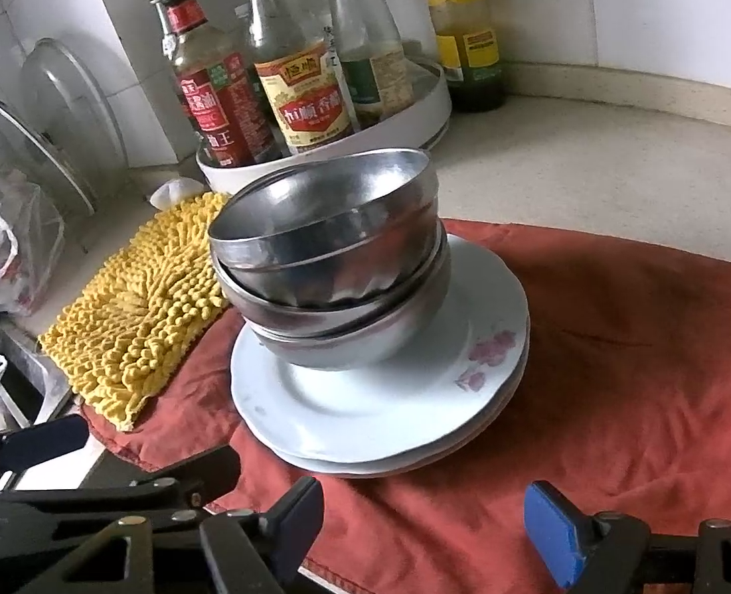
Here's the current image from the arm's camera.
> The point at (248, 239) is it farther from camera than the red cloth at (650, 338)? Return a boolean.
False
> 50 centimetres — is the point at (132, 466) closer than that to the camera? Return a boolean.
True
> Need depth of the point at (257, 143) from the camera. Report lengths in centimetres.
46.8 centimetres.
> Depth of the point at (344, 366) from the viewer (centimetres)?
24.0 centimetres.
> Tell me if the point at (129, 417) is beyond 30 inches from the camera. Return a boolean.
False
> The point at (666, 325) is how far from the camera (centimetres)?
25.2 centimetres.
